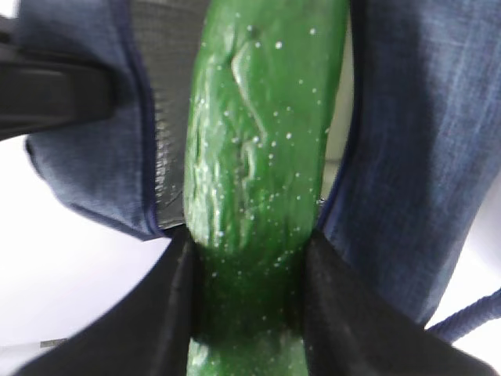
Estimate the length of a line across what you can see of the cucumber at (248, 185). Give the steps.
Actual span ≈ 3.3 cm
Endpoints: (186, 178), (319, 193)
Span in the image = √((319 - 186)² + (193 - 178)²) = 134 px
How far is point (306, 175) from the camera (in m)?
0.092
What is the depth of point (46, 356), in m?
0.060
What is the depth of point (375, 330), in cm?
6.8
